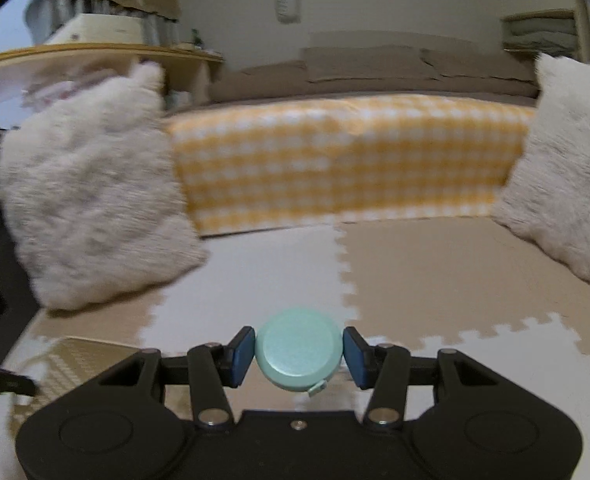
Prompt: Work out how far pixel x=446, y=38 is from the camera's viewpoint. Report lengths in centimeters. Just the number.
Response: 141.5

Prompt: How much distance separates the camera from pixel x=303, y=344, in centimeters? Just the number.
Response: 13.0

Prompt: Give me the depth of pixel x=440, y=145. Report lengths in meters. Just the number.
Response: 0.420

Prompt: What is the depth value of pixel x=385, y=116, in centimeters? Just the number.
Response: 40.9

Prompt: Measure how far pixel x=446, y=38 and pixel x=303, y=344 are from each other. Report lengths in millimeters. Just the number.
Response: 2176

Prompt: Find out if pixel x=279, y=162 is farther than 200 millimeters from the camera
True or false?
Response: true

